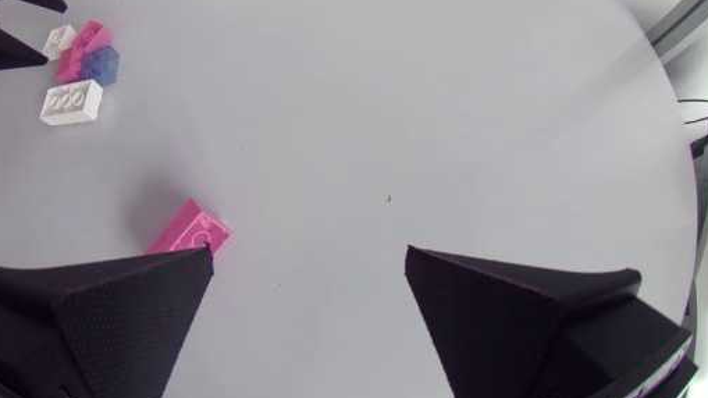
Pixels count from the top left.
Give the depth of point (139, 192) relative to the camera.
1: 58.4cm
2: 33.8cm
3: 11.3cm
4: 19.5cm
4

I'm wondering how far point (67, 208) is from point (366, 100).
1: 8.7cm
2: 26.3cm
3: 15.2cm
2

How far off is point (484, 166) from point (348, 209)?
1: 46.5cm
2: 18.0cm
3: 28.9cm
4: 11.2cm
4

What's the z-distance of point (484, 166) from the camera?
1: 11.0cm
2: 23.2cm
2

